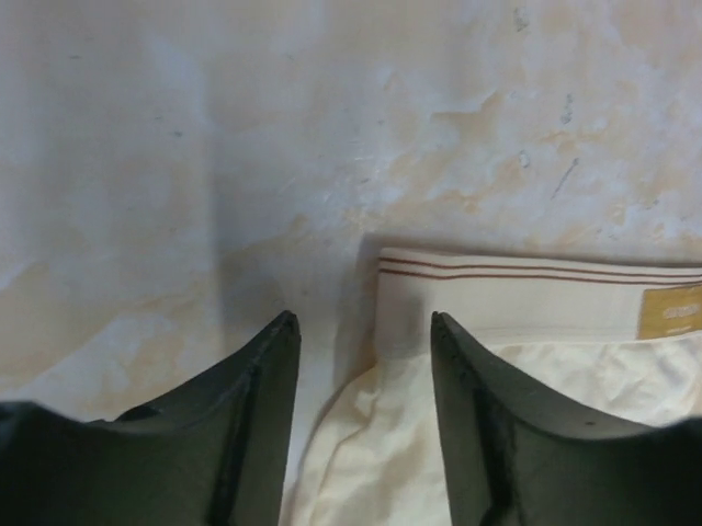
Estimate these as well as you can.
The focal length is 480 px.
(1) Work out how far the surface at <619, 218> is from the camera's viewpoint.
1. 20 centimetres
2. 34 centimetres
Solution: 1. 20 centimetres
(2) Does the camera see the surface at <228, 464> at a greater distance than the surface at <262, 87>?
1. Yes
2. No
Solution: 2. No
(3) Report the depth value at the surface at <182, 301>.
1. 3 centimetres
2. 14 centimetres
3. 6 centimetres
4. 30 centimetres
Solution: 2. 14 centimetres
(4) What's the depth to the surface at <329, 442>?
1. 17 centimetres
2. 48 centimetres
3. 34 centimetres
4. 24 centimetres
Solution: 1. 17 centimetres
